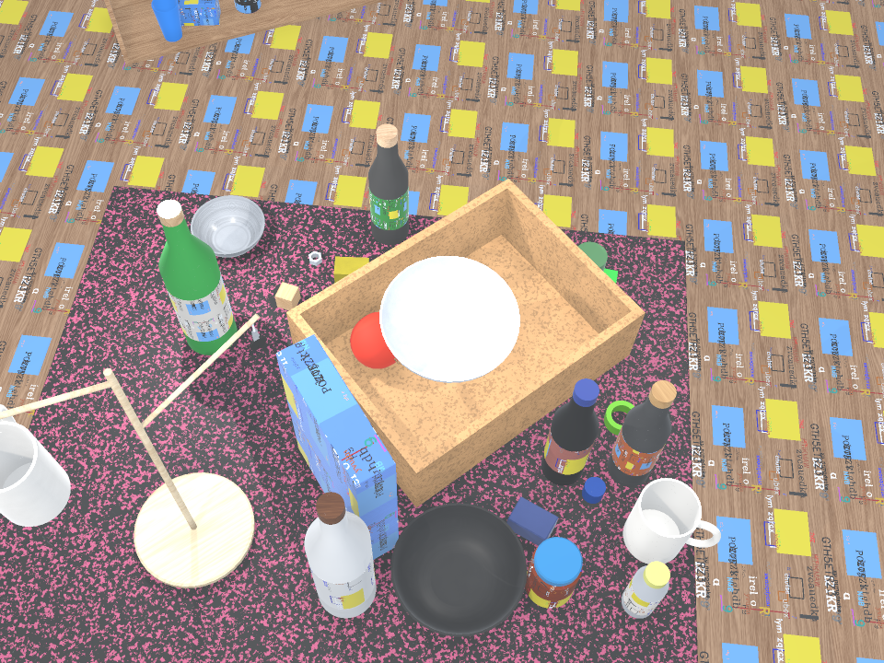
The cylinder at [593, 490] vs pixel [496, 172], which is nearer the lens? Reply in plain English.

The cylinder at [593, 490] is closer to the camera.

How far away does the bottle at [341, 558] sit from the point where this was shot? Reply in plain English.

Roughly 1.10 meters.

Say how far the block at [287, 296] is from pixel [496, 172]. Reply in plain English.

1.20 meters or so.

